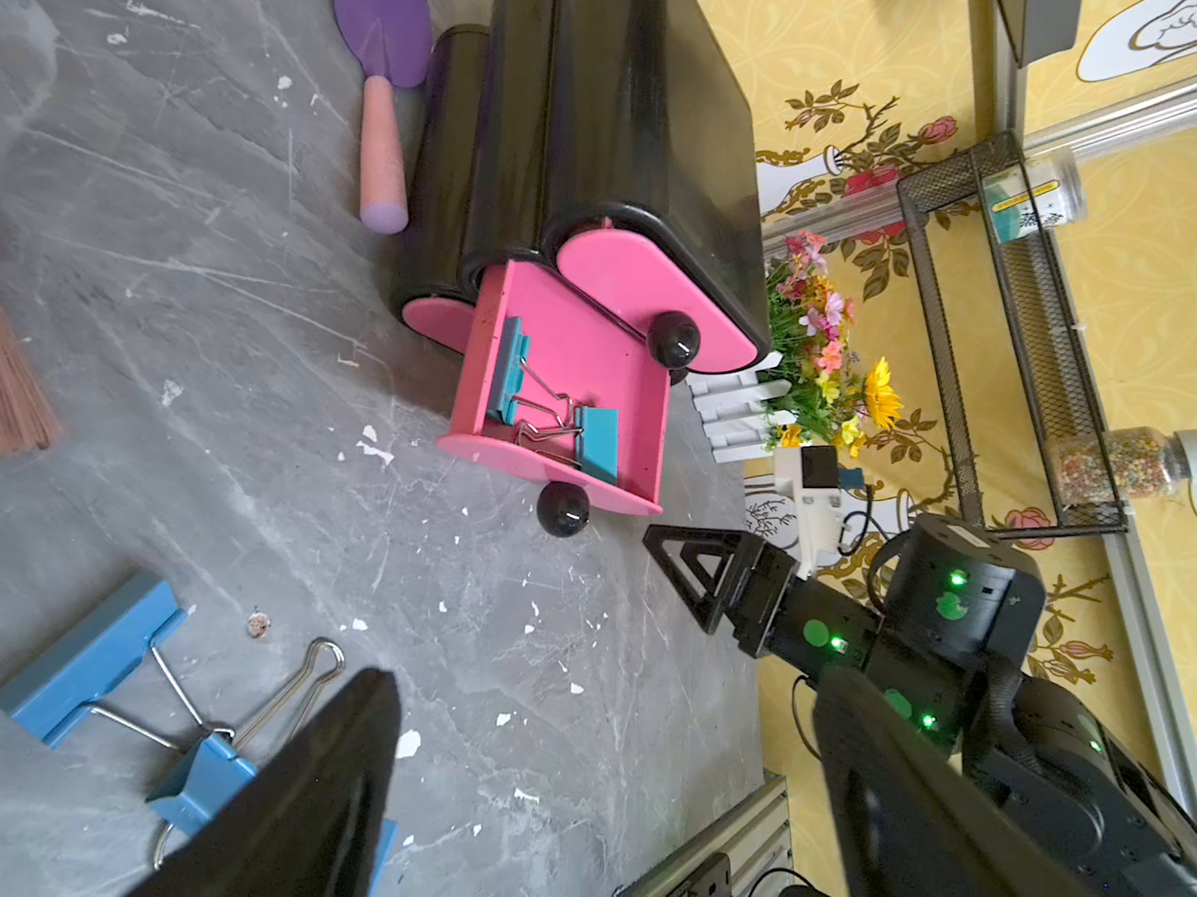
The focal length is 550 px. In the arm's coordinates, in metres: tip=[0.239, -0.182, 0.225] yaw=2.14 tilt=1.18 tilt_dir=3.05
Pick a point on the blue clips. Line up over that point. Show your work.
Blue clips: pixel (86, 660)
Going straight down, the gripper lands at: (134, 648)
Gap right in the image ≈ -0.015 m
Gap up in the image ≈ -0.002 m
Image right, in the arm's axes = (cos(yaw), sin(yaw)) = (cos(2.14), sin(2.14)) = (-0.539, 0.842)
Image up, in the arm's axes = (-sin(yaw), cos(yaw)) = (-0.842, -0.539)
Move = gap right × image right + gap up × image up = -0.015 × (-0.539, 0.842) + (-0.002) × (-0.842, -0.539) = (0.010, -0.012) m
New position = tip + move = (0.239, -0.182) + (0.010, -0.012) = (0.249, -0.194) m
Length of the move = √(0.010² + (-0.012)²) = 0.016 m
Lined up to begin with (within 0.02 m)? 0.016 < 0.02, so yes
